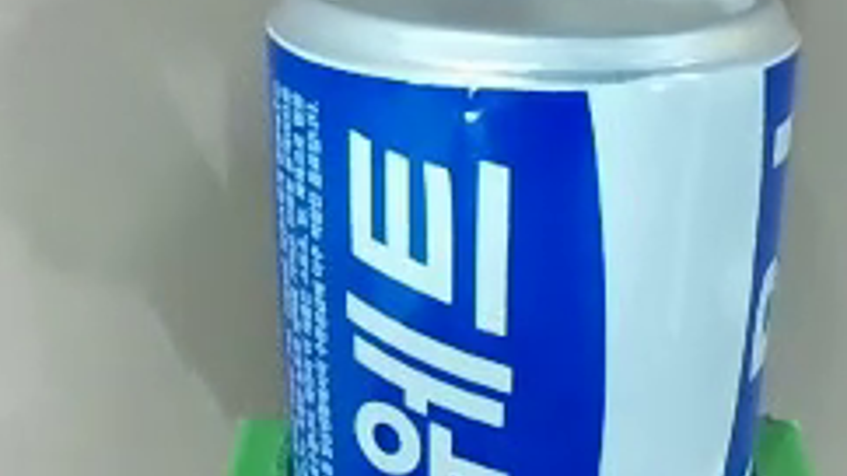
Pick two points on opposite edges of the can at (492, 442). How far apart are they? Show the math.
True span: about 4.4 cm
Edges: (292, 442), (757, 442)
Span in pixels = 757 - 292 = 465 px
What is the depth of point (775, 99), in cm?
10.8
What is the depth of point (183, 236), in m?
0.15
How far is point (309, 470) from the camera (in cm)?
11.9
